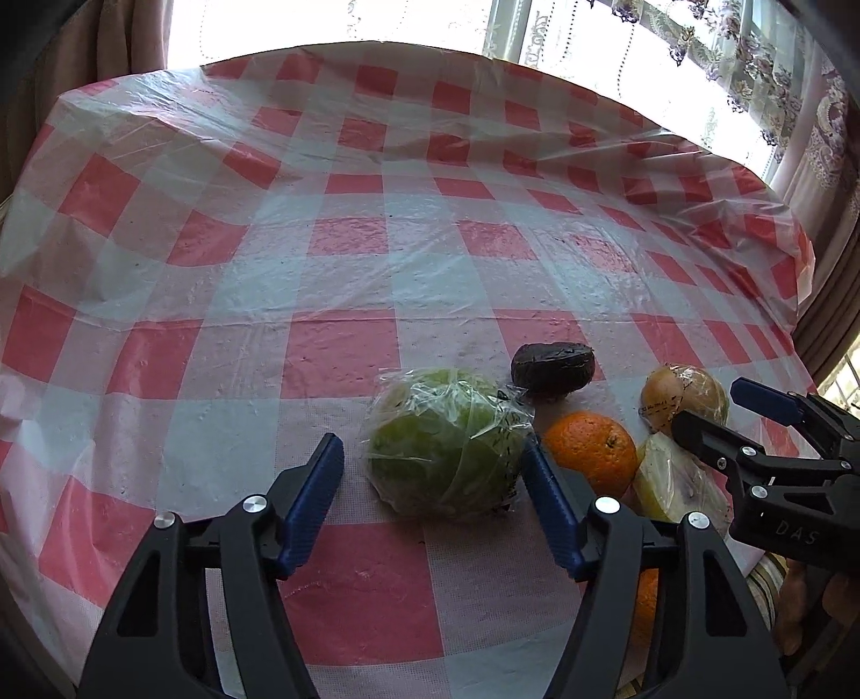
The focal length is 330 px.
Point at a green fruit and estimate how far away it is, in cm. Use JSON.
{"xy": [446, 442], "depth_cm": 10.0}
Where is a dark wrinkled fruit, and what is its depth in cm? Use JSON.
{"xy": [557, 370], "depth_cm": 13.4}
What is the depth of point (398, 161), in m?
0.351
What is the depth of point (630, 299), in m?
0.230
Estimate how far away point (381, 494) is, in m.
0.110
